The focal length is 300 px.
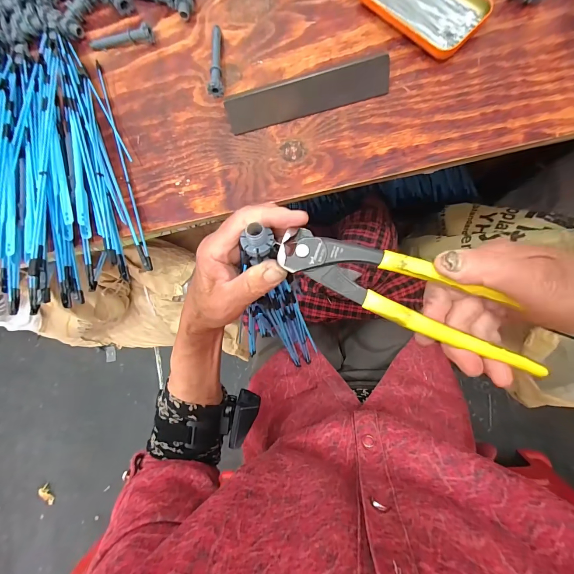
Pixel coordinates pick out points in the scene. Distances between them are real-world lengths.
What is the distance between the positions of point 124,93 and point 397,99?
0.365m

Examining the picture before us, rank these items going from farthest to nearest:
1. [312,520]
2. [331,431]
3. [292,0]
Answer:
[292,0] → [331,431] → [312,520]

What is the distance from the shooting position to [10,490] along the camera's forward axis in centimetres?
130.0

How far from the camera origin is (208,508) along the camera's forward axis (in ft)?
0.751

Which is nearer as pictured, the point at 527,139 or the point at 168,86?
the point at 527,139

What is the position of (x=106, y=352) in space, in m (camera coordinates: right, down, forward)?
(-0.743, 0.271, 1.226)

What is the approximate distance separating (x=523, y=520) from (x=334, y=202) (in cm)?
74.1

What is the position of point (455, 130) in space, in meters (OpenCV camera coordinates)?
(0.190, -0.177, 0.335)

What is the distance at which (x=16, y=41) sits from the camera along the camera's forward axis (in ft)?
1.431

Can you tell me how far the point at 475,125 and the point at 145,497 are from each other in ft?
1.638

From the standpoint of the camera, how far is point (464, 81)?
0.340 m

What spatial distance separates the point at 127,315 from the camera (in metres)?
0.875

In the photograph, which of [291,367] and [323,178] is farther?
[291,367]

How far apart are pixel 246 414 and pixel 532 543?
26.1 cm

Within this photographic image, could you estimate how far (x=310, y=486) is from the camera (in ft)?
0.798

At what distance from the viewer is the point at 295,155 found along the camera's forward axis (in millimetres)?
363

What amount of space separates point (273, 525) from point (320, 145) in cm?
37.4

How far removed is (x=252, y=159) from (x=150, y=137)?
0.489 ft

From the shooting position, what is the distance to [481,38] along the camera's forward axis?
1.135 ft

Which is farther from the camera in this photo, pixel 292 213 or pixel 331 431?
pixel 331 431

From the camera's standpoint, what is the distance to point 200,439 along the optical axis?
32.9 centimetres

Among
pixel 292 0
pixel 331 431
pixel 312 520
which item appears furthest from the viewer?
pixel 292 0

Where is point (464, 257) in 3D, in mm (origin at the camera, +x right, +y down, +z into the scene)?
(117, -19, 195)
